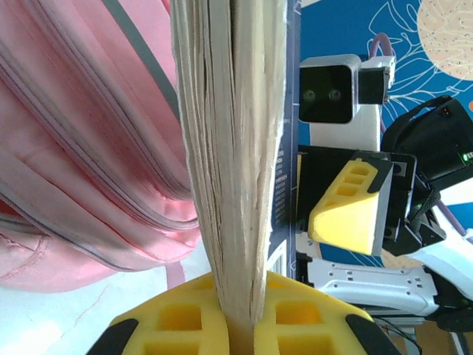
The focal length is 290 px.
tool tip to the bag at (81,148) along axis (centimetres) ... 11
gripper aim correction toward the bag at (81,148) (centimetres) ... left 10, up 1
